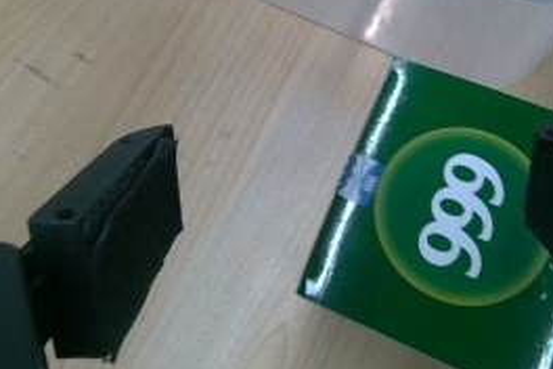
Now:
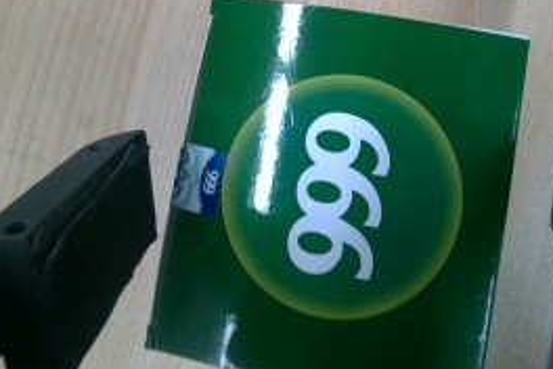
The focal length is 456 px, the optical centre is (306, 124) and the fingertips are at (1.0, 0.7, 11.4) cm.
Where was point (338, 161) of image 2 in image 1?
[466, 188]
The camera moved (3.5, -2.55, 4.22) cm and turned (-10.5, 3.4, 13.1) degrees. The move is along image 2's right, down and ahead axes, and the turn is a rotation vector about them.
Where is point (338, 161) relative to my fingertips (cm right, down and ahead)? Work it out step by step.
In image 1: (466, 188)
Lens distortion: small
Corrected for the turn = (466, 188) rotated by (10.5, -3.4, -13.1) degrees = (437, 70)
Shift in x = 437 − 338 = 99 px
Pixels from centre = 437 − 306 = 131 px
Depth = (focal length × move right − pixels from centre × move ahead) / shift = (456 × 3.5 − 131 × 4.22) / 99 = (1596 − 552.82) / 99 = 1043.18 / 99 = 10.5 cm
Right of the camera = (x − centre x) × depth / focal length = (338 − 306) × 10.5 / 456 = 0.7 cm
Down from the camera = (y − centre y) × depth / focal length = (161 − 124) × 10.5 / 456 = 0.9 cm
Offset = (right, down, depth) − fingertips = (0.7, 0.9, 10.5) − (1.0, 0.7, 11.4) = (-0.3, 0.2, -0.9) cm
Is that point where the fingertips would close? yes
